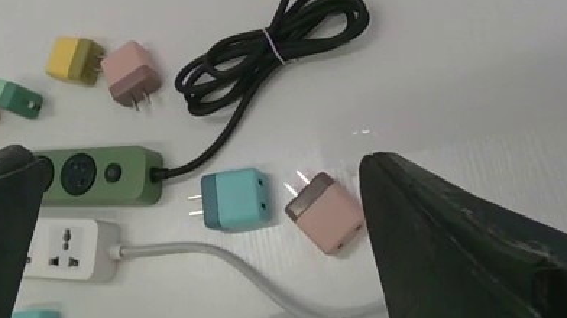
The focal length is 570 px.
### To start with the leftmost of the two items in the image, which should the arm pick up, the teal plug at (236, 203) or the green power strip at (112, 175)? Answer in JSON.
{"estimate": "the green power strip"}

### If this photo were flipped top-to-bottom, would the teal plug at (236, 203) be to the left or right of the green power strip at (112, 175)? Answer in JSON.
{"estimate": "right"}

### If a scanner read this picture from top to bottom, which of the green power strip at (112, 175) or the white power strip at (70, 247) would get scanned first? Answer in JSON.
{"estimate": "the green power strip"}

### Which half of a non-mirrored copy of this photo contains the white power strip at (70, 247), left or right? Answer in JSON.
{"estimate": "left"}

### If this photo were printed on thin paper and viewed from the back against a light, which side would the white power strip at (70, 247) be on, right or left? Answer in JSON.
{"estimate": "right"}

